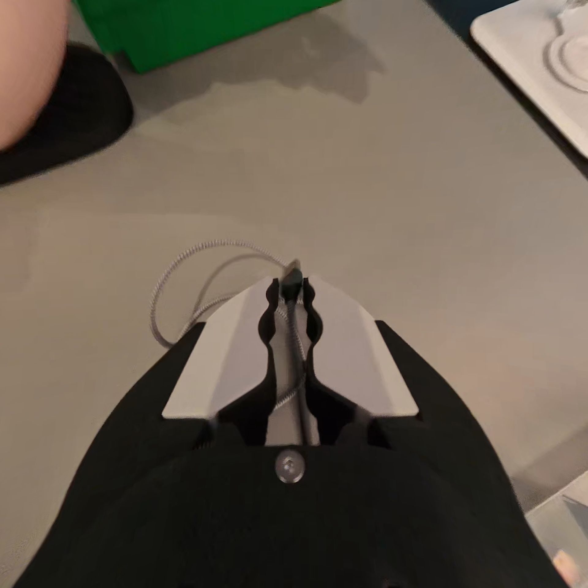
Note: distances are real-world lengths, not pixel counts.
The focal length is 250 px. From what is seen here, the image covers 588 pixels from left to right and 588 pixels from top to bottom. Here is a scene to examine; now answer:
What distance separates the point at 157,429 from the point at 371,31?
1.387 feet

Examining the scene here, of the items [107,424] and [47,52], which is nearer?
[107,424]

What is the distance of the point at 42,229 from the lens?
0.217 meters

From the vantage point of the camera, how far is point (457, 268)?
22.0cm

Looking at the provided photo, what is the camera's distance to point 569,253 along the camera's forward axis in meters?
0.226

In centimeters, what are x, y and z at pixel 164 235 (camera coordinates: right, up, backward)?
(-11.5, 5.2, -21.9)

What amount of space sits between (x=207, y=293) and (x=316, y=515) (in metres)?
0.186

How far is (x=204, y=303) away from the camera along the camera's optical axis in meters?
0.206

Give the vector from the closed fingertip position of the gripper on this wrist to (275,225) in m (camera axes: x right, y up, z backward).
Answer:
(-0.015, 0.056, -0.080)

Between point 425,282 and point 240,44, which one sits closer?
point 425,282

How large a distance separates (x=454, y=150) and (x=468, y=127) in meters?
0.034

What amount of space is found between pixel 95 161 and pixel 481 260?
1.217 feet

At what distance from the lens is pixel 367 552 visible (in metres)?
0.040

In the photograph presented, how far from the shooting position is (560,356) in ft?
0.668

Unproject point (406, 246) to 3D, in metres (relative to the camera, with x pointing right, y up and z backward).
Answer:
(0.102, 0.043, -0.224)

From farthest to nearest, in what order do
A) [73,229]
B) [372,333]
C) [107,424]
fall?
[73,229] → [372,333] → [107,424]

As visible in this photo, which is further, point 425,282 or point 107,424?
point 425,282

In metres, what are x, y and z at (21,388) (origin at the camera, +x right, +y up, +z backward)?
(-0.206, -0.071, -0.186)

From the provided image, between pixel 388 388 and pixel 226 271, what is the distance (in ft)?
0.567

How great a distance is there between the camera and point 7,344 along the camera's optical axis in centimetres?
19.3

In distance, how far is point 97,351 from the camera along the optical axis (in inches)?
7.65

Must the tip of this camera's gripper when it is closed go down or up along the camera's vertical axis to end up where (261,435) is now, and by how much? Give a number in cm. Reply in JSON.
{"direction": "down", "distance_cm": 11.1}

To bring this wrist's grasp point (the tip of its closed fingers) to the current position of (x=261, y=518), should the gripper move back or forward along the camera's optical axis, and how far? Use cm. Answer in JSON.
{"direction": "back", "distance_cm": 10.2}

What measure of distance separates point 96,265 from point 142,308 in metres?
0.058

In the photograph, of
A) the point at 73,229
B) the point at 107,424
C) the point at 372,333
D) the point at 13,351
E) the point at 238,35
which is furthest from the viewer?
the point at 238,35

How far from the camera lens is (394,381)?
7.2 cm

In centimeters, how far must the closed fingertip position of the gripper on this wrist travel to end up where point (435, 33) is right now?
36.9
